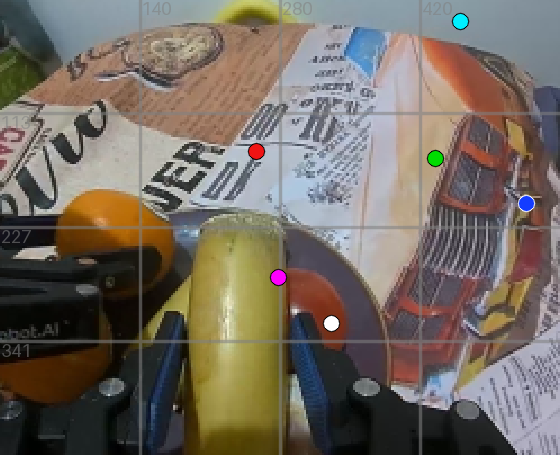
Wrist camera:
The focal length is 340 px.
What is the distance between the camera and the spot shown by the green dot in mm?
246 millimeters
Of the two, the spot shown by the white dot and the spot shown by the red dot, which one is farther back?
The spot shown by the red dot
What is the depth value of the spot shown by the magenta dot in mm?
123 millimeters
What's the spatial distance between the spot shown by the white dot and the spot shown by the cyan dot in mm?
1199 millimeters
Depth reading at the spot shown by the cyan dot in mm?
882 millimeters
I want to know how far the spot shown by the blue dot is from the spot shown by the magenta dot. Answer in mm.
226 millimeters
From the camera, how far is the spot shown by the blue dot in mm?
223 millimeters
